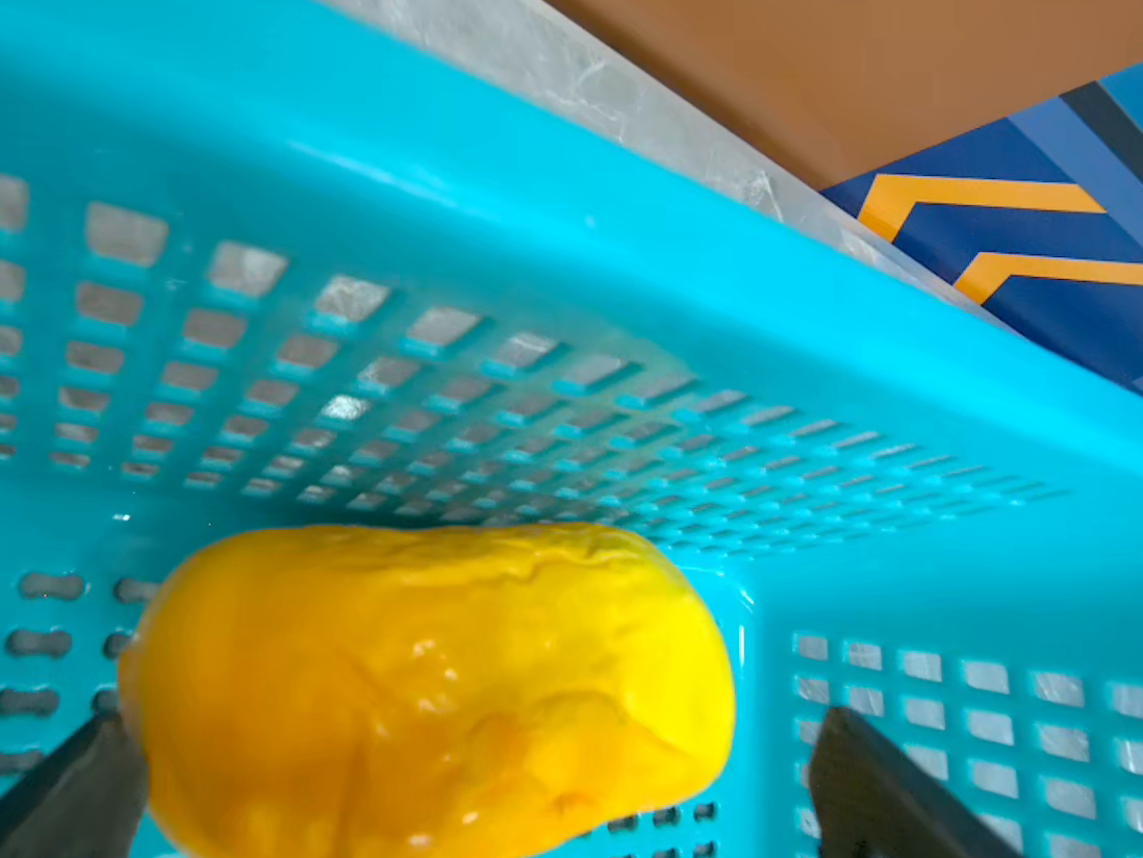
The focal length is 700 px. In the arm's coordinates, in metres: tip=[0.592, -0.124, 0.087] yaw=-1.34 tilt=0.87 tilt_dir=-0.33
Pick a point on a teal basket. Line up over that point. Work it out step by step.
Teal basket: at (17, 261)
Spot straight below the gripper: (455, 735)
Gap right in the image ≈ -0.059 m
Gap up in the image ≈ 0.050 m
Image right, in the arm's axes = (cos(yaw), sin(yaw)) = (cos(-1.34), sin(-1.34)) = (0.229, -0.973)
Image up, in the arm's axes = (-sin(yaw), cos(yaw)) = (0.973, 0.229)
Move = gap right * image right + gap up * image up = -0.059 * (0.229, -0.973) + 0.050 * (0.973, 0.229) = (0.035, 0.069) m
New position = tip + move = (0.592, -0.124) + (0.035, 0.069) = (0.627, -0.055) m
Distance to move = sqrt(0.035^2 + 0.069^2) = 0.077 m
Lined up already (within 0.02 m)? 0.077 >= 0.02, so no
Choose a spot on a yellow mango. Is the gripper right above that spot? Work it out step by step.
Yellow mango: at (399, 704)
Spot straight below the gripper: (455, 735)
Gap right in the image ≈ -0.008 m
Gap up in the image ≈ 0.005 m
Image right, in the arm's axes = (cos(yaw), sin(yaw)) = (cos(-1.34), sin(-1.34)) = (0.229, -0.973)
Image up, in the arm's axes = (-sin(yaw), cos(yaw)) = (0.973, 0.229)
Move = gap right * image right + gap up * image up = -0.008 * (0.229, -0.973) + 0.005 * (0.973, 0.229) = (0.003, 0.009) m
New position = tip + move = (0.592, -0.124) + (0.003, 0.009) = (0.595, -0.115) m
Distance to move = sqrt(0.003^2 + 0.009^2) = 0.009 m
Lined up (within 0.02 m)? 0.009 < 0.02, so yes
